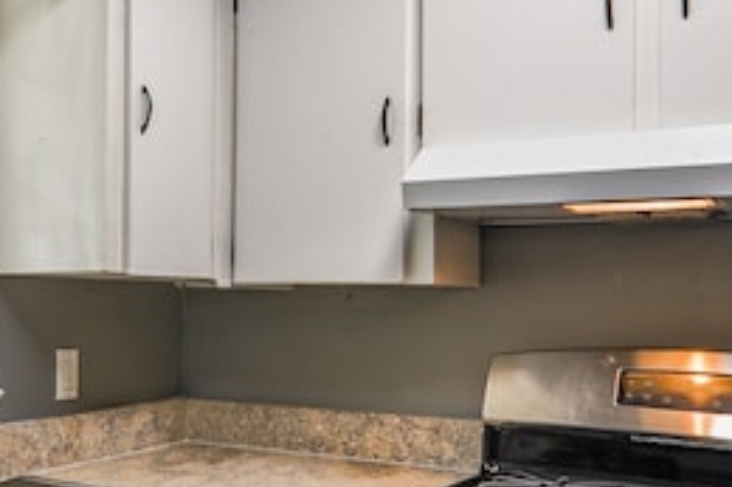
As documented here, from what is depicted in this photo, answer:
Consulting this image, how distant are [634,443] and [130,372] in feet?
3.84

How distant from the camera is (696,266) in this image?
203 centimetres

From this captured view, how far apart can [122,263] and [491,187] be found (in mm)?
729

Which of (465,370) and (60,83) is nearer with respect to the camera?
(60,83)

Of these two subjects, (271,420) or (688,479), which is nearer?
(688,479)

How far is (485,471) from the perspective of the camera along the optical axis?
2021mm

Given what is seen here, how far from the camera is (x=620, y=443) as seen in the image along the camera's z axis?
1931 mm

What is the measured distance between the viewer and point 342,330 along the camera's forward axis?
231 cm

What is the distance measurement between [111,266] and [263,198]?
1.45ft

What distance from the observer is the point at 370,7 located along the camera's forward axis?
202 centimetres

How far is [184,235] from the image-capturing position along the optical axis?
1991 mm

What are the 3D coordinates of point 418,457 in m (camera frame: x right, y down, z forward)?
(0.11, 0.50, 2.19)

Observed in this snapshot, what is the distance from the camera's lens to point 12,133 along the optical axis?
6.13 ft

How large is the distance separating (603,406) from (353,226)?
624 mm

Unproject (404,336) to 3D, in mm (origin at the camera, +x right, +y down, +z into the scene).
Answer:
(81, 225, 2245)

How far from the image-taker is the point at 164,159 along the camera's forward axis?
193cm

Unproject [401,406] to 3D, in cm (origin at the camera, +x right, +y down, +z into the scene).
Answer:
(8, 39, 224)

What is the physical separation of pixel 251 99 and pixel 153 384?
2.60ft

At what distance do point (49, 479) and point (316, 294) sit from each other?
0.83 meters

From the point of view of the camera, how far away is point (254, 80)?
2.13 metres

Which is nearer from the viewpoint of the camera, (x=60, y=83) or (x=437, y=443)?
(x=60, y=83)
